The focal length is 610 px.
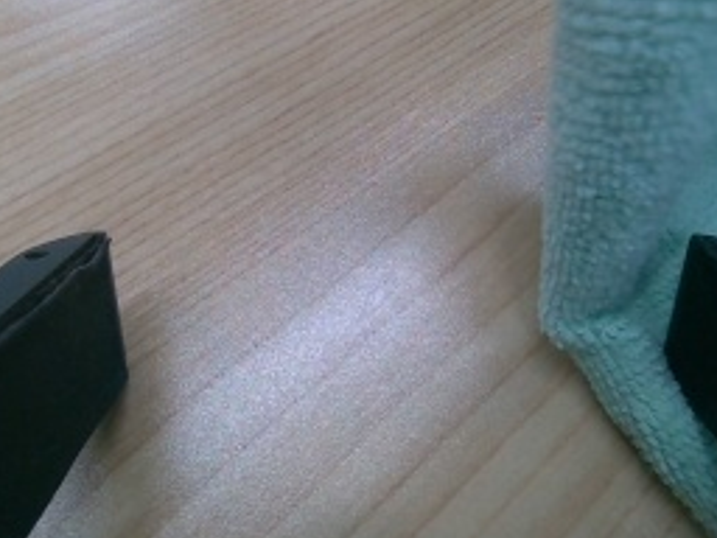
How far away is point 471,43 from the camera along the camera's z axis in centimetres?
12.8

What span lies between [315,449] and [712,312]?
0.059 m

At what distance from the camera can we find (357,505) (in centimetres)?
9.0

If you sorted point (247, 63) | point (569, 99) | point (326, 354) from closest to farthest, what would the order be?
point (569, 99) < point (326, 354) < point (247, 63)

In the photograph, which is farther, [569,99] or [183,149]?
[183,149]

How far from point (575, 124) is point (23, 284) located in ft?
0.228

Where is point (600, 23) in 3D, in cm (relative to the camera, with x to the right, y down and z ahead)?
(2.7, -2.8, 6.8)

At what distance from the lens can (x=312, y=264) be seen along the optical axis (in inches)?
4.18

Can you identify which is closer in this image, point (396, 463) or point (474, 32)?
point (396, 463)

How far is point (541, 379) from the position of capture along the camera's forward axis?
0.325 ft

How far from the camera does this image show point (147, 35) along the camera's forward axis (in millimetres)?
126

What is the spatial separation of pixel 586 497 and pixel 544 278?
0.034 m

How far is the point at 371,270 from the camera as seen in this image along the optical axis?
10.6 centimetres

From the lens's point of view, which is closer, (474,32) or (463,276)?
(463,276)

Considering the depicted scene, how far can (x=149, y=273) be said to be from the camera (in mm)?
105

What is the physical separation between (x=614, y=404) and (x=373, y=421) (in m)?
0.036

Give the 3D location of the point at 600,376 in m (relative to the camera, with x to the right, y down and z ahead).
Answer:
(0.036, 0.016, 0.090)

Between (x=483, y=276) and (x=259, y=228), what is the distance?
1.59 inches

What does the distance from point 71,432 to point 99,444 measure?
0.019 m

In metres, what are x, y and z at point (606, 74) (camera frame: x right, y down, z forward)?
(0.029, -0.023, 0.071)

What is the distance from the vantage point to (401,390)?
3.84 inches

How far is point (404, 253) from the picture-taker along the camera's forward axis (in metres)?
0.107

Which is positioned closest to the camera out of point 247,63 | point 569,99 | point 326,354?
point 569,99
